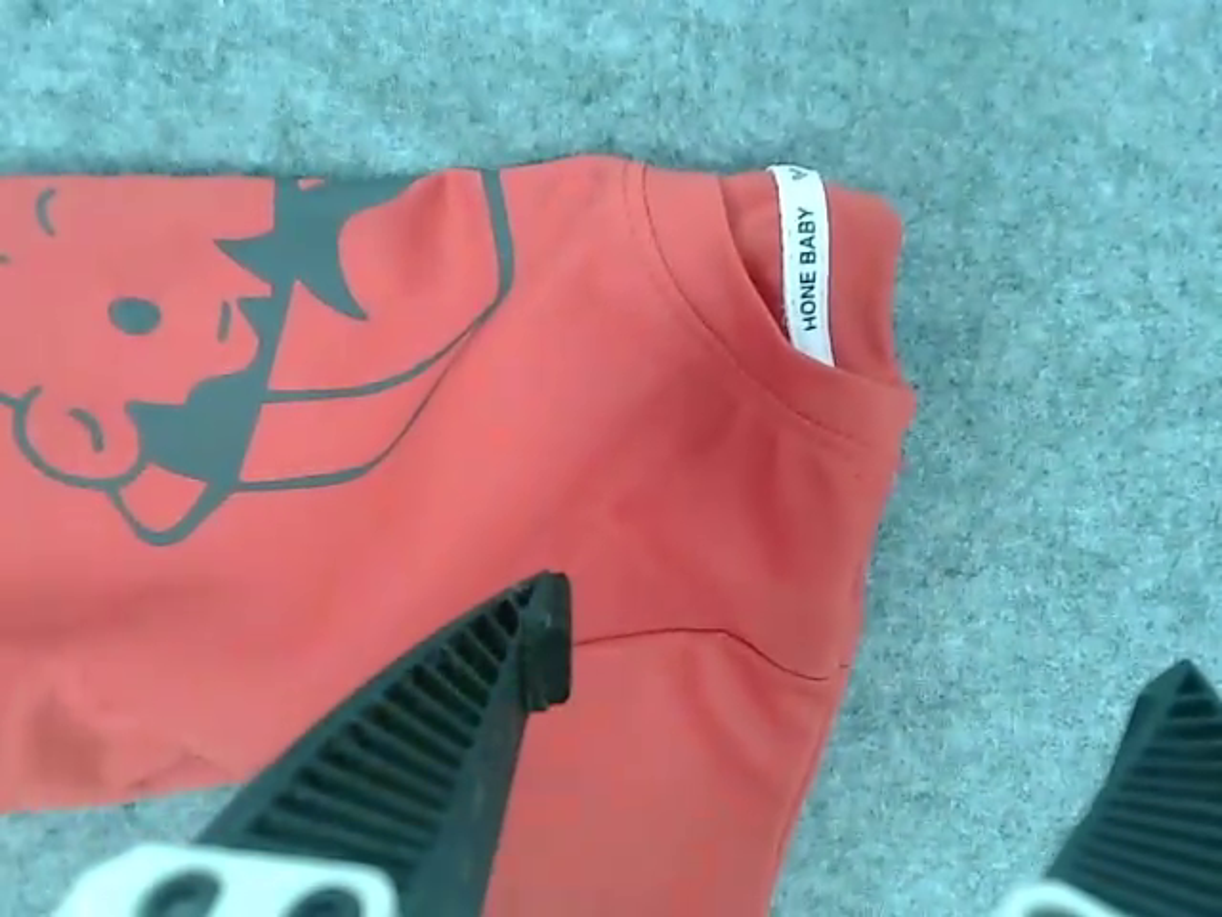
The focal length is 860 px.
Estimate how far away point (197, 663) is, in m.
0.191
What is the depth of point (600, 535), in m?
0.202
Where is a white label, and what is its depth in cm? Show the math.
Location: (804, 258)
Endpoints: (795, 166), (817, 360)
Apparent size = √((817 − 795)² + (360 − 166)²) = 195 px
Real size ≈ 4.3 cm
Distance = focal length × real size ÷ apparent size = 860 × 4.3 ÷ 195 = 19.0 cm
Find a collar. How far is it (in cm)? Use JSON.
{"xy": [764, 365], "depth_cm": 18.9}
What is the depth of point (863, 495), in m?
0.201
